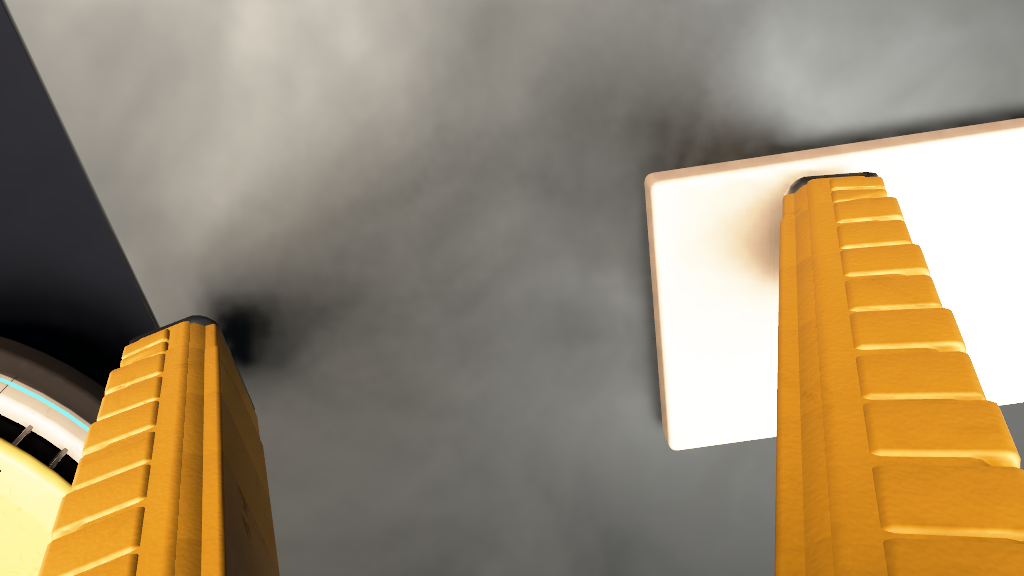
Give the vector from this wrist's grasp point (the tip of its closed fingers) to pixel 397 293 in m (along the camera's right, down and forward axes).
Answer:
(-0.026, -0.002, 0.011)

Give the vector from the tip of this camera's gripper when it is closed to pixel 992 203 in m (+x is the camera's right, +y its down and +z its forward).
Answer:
(0.106, -0.022, -0.004)

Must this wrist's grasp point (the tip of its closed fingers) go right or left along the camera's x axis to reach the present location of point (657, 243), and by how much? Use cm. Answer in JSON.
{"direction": "right", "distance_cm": 3.3}

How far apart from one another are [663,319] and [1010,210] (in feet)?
0.26

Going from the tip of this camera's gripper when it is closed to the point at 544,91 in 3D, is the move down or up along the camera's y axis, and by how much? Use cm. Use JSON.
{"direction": "up", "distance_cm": 4.6}

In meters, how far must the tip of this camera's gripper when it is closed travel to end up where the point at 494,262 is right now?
0.01

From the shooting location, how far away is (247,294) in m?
0.18

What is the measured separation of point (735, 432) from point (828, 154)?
0.07 m

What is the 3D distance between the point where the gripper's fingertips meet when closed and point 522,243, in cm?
1.6

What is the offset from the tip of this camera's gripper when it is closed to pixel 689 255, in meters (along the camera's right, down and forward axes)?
(0.041, -0.011, -0.001)

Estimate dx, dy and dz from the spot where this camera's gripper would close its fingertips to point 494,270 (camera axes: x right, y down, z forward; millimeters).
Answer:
(-3, -8, 9)

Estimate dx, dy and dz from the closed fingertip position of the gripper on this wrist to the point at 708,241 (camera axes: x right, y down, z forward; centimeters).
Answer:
(4.4, -1.4, -0.2)

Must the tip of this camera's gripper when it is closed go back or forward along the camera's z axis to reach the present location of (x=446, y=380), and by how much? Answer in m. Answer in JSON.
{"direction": "forward", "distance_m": 0.021}

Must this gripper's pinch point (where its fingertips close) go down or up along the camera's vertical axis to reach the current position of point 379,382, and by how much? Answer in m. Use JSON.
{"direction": "down", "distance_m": 0.020}

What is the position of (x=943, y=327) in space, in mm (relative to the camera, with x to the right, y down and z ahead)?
(54, 5, 95)

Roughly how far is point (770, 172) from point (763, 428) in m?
0.07

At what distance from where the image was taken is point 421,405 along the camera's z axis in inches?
7.55

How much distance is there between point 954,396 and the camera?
0.273ft

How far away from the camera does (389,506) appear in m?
0.20

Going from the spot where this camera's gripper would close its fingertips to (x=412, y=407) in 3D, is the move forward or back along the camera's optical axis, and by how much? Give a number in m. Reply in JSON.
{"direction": "forward", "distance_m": 0.024}
